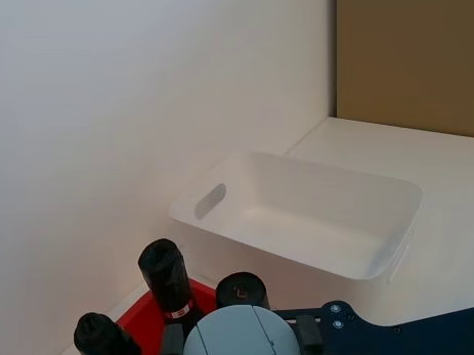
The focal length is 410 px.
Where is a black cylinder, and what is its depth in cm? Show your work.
Pixel: (241, 289)
Endpoints: (216, 289), (265, 291)
Size in the image = √((265 - 216)² + (291 - 289)²) = 49 px
Actual size ≈ 4.4 cm
Depth = focal length × actual size / size in the image = 410 × 4.4 / 49 = 36.8 cm
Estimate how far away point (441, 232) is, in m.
0.609
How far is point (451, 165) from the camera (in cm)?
74.7
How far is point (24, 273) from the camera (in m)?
0.464
